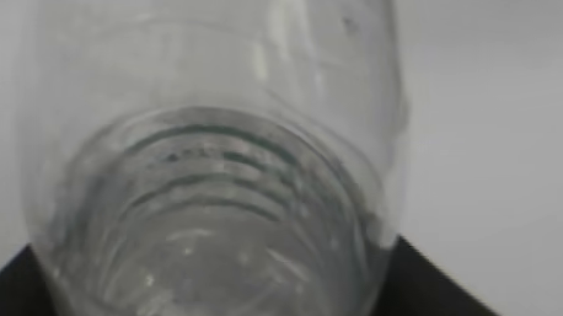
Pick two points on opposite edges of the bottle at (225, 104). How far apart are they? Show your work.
Real size ≈ 15.6 cm
Edge pixels: (21, 104), (406, 104)
Size in pixels = 406 − 21 = 385 px
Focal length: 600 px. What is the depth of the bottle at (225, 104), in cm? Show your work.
Depth = focal length × real size ÷ size in pixels = 600 × 15.6 ÷ 385 = 24.3 cm
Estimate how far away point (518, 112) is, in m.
0.236
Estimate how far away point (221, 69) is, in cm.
26.2
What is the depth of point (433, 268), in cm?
9.5
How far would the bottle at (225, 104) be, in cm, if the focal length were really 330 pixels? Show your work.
Depth = focal length × real size ÷ size in pixels = 330 × 15.6 ÷ 385 = 13.4 cm
